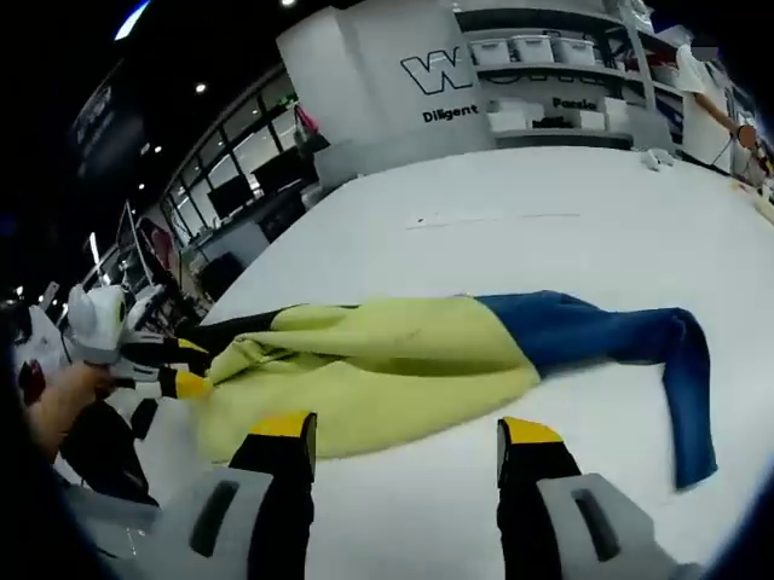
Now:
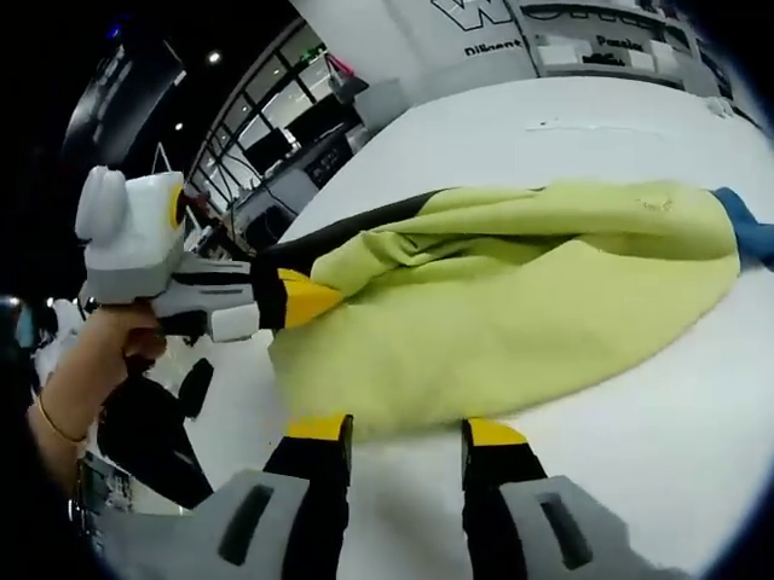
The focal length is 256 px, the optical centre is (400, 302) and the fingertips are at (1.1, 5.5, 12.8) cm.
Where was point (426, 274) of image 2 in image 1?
[270, 368]
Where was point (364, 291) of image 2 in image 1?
[236, 375]
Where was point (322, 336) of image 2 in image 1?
[213, 401]
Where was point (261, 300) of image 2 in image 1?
[162, 380]
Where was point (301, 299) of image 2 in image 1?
[184, 384]
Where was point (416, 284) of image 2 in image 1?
[264, 374]
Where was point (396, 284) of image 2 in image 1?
[254, 371]
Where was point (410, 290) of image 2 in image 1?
[261, 378]
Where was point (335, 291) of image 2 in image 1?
[208, 379]
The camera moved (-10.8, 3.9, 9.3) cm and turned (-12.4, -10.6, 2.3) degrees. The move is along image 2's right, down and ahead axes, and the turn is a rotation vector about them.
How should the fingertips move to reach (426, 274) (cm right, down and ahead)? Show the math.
Same point in image 1: (270, 368)
Lens distortion: too large to triangulate
Depth by eye: about 17.9 cm
Right of the camera = (x - centre x) * depth / focal length = (426 - 400) * 17.9 / 256 = 1.8 cm
Down from the camera = (y - centre y) * depth / focal length = (274 - 302) * 17.9 / 256 = -2.0 cm
From the fingertips = (right, down, depth) - fingertips = (1.8, -2.0, 17.9) - (1.1, 5.5, 12.8) = (0.7, -7.5, 5.1) cm
Between the fingers? no
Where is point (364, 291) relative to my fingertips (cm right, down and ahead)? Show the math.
Same point in image 1: (236, 375)
Lens distortion: too large to triangulate
Depth by eye: about 20.1 cm
Right of the camera = (x - centre x) * depth / focal length = (364 - 400) * 20.1 / 256 = -2.8 cm
Down from the camera = (y - centre y) * depth / focal length = (291 - 302) * 20.1 / 256 = -0.9 cm
From the fingertips = (right, down, depth) - fingertips = (-2.8, -0.9, 20.1) - (1.1, 5.5, 12.8) = (-3.9, -6.4, 7.3) cm
Between the fingers? no
